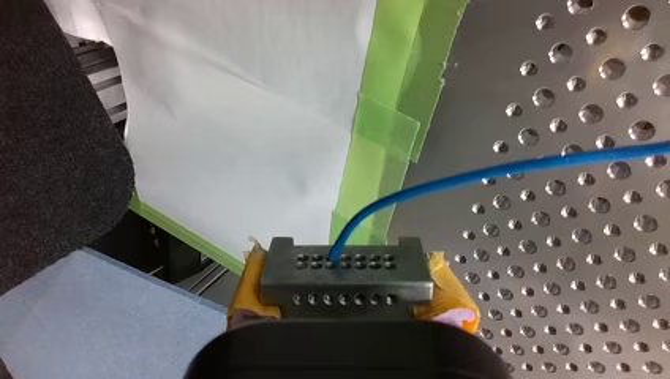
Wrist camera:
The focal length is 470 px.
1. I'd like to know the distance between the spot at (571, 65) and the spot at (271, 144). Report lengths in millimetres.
199 millimetres
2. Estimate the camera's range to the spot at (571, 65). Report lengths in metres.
0.19 metres
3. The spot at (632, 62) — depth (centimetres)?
18 centimetres
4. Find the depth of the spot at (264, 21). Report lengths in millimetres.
281 millimetres
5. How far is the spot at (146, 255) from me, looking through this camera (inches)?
35 inches
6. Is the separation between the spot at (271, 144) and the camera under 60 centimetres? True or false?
True
